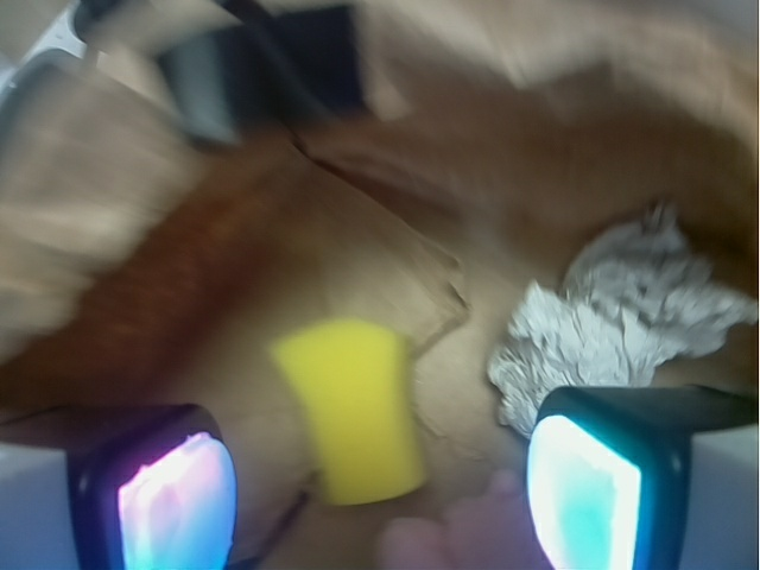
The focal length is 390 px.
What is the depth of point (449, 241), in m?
0.154
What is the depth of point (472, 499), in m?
0.134
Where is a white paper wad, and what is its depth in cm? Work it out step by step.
Location: (618, 311)
Opposite edges: (489, 380), (709, 265)
Size in the image = √((709 − 489)² + (380 − 265)²) = 248 px
Real size ≈ 7.5 cm
Distance from the camera = focal length × real size ÷ size in the image = 390 × 7.5 ÷ 248 = 11.8 cm
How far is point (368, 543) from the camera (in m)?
0.136
